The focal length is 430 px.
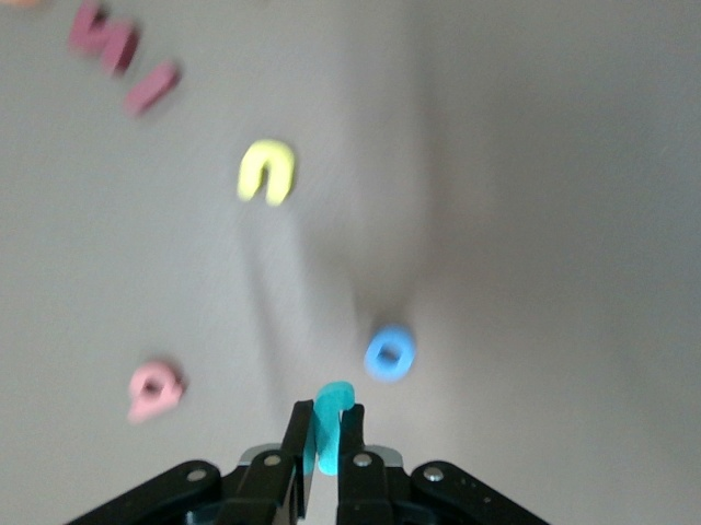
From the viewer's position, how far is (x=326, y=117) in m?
0.201

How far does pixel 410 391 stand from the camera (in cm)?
23.0

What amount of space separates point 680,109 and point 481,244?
107 millimetres

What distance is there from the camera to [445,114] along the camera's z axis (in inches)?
7.80

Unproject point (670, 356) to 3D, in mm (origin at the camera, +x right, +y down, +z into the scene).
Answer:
(164, 46, 217)

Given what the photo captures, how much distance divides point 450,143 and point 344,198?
57 mm

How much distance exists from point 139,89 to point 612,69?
0.218 metres

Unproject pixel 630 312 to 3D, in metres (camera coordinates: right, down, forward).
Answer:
(0.140, 0.023, 0.213)

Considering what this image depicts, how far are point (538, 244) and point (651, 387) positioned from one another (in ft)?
0.329

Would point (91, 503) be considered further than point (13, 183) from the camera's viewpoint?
Yes

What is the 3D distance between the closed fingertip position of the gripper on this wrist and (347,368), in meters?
0.066

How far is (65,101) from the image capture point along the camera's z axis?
0.206 meters

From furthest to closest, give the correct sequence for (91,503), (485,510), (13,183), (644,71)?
(91,503) → (13,183) → (644,71) → (485,510)

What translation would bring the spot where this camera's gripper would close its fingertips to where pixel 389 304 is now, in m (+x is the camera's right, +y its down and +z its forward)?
(0.029, -0.043, 0.056)

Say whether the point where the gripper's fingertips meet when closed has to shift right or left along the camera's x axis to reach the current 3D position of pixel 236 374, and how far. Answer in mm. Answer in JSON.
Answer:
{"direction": "left", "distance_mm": 55}

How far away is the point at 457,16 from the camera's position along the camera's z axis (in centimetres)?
18.9

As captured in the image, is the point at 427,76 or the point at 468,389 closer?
the point at 427,76

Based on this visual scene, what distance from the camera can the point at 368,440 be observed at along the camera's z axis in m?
0.238

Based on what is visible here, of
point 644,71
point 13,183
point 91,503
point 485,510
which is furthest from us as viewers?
point 91,503

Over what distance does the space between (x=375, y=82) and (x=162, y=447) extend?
23.3 centimetres

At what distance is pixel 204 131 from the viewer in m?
0.206

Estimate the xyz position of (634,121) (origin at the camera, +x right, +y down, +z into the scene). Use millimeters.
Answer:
(130, -67, 194)

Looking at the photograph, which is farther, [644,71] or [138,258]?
[138,258]

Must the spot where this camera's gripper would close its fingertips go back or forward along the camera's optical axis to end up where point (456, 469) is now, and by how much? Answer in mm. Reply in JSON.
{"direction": "back", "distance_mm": 53}

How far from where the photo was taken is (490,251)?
211 mm

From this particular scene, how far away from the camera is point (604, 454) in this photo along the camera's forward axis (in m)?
0.231

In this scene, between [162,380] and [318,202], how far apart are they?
0.128 m
